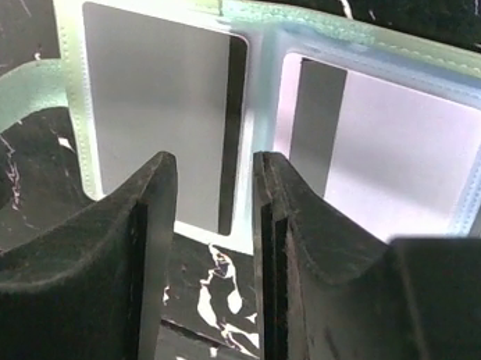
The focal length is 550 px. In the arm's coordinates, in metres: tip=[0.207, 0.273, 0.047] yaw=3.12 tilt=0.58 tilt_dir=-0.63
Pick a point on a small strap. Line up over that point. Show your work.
Small strap: pixel (34, 88)
Spot straight below the gripper: (250, 119)
Offset right in the image ≈ -0.076 m
Offset up in the image ≈ -0.004 m
Image right, in the arm's axes = (cos(yaw), sin(yaw)) = (cos(3.12), sin(3.12)) = (-1.000, 0.022)
Image up, in the arm's axes = (-sin(yaw), cos(yaw)) = (-0.022, -1.000)
Move = offset right × image right + offset up × image up = -0.076 × (-1.000, 0.022) + (-0.004) × (-0.022, -1.000) = (0.076, 0.002) m
New position = tip + move = (0.207, 0.273) + (0.076, 0.002) = (0.283, 0.275) m
Length of the move = √(0.076² + 0.002²) = 0.076 m
Lined up before moving (within 0.02 m)? 0.076 ≥ 0.02, so no
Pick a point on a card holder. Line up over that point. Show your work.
Card holder: pixel (428, 136)
Spot straight below the gripper: (250, 119)
Offset right in the image ≈ 0.052 m
Offset up in the image ≈ 0.011 m, ignoring height (the point only appears below the landing spot because of the viewpoint)
Image right, in the arm's axes = (cos(yaw), sin(yaw)) = (cos(3.12), sin(3.12)) = (-1.000, 0.022)
Image up, in the arm's axes = (-sin(yaw), cos(yaw)) = (-0.022, -1.000)
Move = offset right × image right + offset up × image up = 0.052 × (-1.000, 0.022) + 0.011 × (-0.022, -1.000) = (-0.052, -0.010) m
New position = tip + move = (0.207, 0.273) + (-0.052, -0.010) = (0.155, 0.263) m
Length of the move = √((-0.052)² + (-0.010)²) = 0.053 m
Lined up before moving (within 0.02 m)? 0.053 ≥ 0.02, so no
